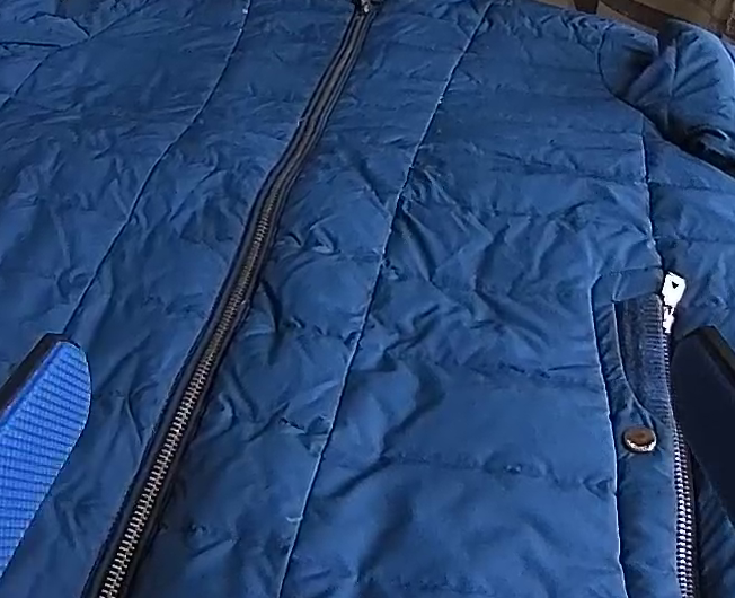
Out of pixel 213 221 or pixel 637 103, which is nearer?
pixel 213 221

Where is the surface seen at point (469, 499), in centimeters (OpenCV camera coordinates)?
(3.1, 6.3, 21.1)

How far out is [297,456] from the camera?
0.217 meters

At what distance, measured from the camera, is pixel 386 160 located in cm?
35.0

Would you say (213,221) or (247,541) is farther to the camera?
(213,221)

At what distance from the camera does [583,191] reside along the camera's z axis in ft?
1.102

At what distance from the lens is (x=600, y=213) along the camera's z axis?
32.5 centimetres

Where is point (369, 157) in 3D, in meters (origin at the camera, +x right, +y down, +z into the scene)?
(0.001, -0.072, 0.351)

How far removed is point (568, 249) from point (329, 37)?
27.2cm

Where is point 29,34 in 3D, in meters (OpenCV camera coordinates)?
(-0.245, -0.178, 0.431)

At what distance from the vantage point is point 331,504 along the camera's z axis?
0.205 m

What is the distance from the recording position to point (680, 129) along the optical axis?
37.8cm

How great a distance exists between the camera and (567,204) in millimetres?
330

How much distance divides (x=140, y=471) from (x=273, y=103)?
262 mm

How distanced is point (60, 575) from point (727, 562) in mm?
202

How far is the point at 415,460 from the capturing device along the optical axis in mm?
222

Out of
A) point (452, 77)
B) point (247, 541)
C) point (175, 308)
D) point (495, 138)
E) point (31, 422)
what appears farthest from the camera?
point (452, 77)

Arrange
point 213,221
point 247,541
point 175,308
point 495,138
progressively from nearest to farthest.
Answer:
point 247,541, point 175,308, point 213,221, point 495,138

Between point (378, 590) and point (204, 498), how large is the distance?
58 millimetres

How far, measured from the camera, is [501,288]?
29.0 centimetres

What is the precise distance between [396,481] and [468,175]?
177 mm

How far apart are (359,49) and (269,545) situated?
1.219 ft

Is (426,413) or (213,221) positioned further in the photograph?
(213,221)
